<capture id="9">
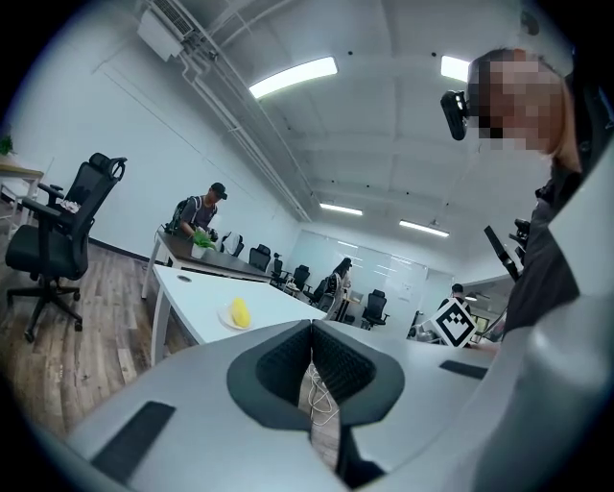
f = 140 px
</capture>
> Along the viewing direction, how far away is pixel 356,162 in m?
About 3.18m.
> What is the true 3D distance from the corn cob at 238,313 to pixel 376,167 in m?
About 3.89m.
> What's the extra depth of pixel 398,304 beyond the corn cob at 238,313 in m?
About 3.10m.
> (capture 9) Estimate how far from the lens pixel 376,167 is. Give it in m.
About 3.07m.
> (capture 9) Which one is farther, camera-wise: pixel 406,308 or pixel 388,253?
Pixel 388,253.
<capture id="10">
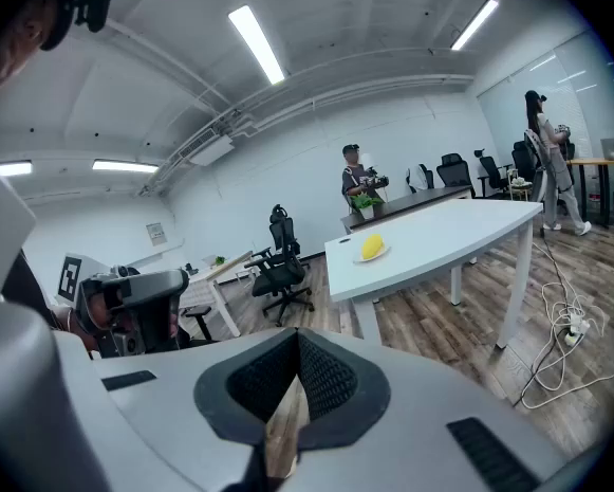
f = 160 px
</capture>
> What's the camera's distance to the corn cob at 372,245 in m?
About 0.52m.
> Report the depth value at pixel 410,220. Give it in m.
About 0.76m.
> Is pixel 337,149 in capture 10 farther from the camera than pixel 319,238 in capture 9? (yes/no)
No.
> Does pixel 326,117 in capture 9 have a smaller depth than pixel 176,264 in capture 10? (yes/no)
Yes.
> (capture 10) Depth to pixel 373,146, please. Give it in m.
About 2.86m.
